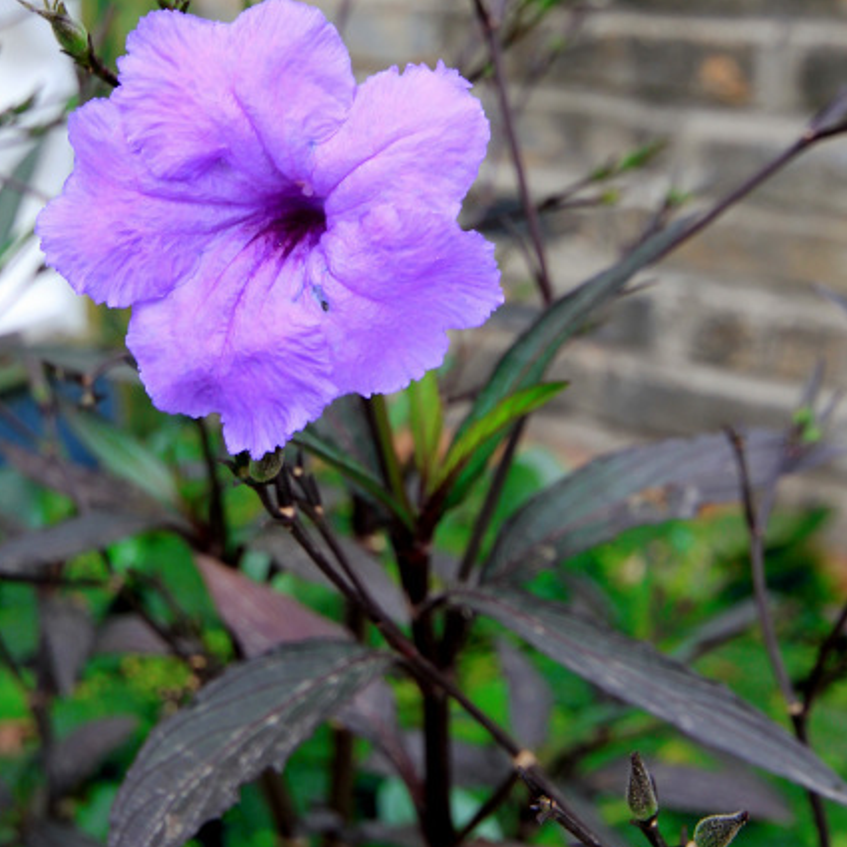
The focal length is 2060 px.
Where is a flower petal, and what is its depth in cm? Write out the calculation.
Pixel: (234, 92)
Edge pixels: (120, 104), (353, 80)
Size in pixels = √((353 - 120)² + (104 - 80)²) = 234 px
Physical size ≈ 2.4 cm
Distance from the camera = focal length · physical size / size in pixels = 2060 · 2.4 / 234 = 21.1 cm
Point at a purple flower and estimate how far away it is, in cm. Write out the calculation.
Pixel: (272, 218)
Edge pixels: (76, 116), (479, 319)
Size in pixels = √((479 - 76)² + (319 - 116)²) = 451 px
Physical size ≈ 4.6 cm
Distance from the camera = focal length · physical size / size in pixels = 2060 · 4.6 / 451 = 21.0 cm
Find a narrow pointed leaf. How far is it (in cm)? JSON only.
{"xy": [658, 688], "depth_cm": 24.2}
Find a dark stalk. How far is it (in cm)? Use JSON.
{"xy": [487, 30], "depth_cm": 28.0}
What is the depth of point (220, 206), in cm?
21.8
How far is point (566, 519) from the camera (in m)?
0.270
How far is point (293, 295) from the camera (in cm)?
20.9
